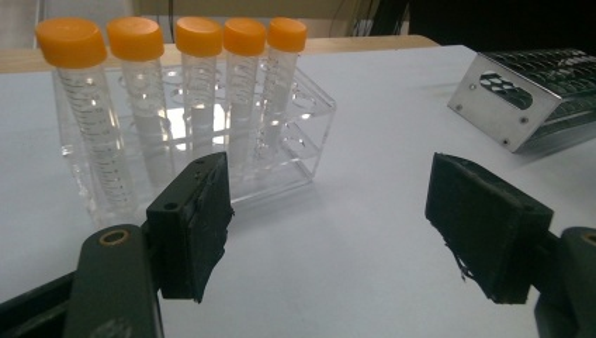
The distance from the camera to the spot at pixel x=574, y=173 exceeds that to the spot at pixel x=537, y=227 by 273 mm.
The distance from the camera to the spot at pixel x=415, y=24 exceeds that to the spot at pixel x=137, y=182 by 1259 mm.
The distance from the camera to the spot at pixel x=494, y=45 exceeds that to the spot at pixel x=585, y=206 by 803 mm.
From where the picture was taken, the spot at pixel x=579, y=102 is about 341 mm away.
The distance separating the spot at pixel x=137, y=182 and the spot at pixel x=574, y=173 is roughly 436 mm.
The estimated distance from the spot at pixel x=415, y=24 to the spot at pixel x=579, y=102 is 1282 mm.
